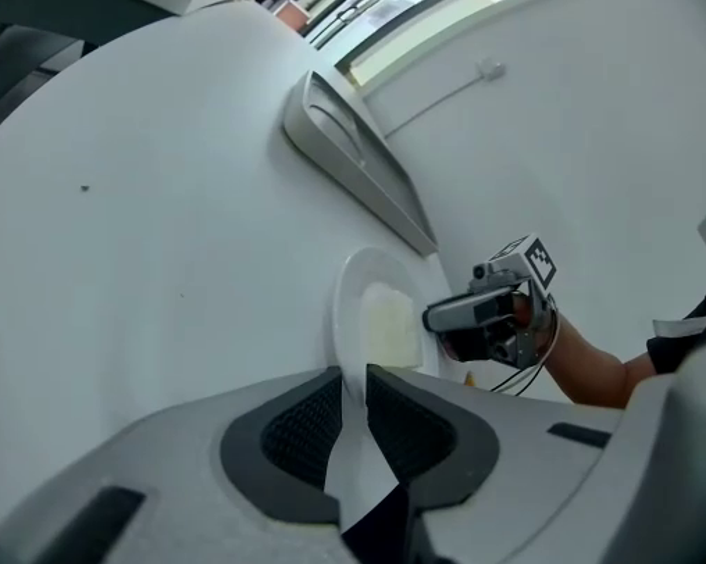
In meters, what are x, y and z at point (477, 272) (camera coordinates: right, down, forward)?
(0.176, -0.010, 0.275)

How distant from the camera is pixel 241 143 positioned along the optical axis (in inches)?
4.65

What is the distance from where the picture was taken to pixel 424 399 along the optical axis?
0.07 m

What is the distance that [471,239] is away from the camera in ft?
1.93

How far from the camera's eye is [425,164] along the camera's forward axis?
66.0cm

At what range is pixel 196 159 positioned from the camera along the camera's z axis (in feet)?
0.29

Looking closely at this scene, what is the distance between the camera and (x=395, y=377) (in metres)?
0.10

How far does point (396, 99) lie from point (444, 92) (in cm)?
20.6

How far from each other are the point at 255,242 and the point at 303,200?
0.06m

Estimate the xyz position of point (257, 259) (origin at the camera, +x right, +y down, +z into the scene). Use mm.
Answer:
(-52, -12, 107)

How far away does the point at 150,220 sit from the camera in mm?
66

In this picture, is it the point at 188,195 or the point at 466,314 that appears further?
the point at 466,314

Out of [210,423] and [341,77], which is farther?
[341,77]

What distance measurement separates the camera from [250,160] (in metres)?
0.12

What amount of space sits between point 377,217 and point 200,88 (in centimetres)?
22.4

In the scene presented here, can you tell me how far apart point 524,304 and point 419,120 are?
2.592 ft

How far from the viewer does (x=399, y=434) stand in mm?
84

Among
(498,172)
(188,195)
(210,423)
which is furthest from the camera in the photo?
(498,172)

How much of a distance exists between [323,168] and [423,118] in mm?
749

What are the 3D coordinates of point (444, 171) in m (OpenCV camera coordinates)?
(0.314, -0.371, 0.627)

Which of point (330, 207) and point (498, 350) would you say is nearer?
point (330, 207)

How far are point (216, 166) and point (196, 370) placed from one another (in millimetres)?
110

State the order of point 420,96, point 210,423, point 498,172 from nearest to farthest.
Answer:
point 210,423 → point 498,172 → point 420,96
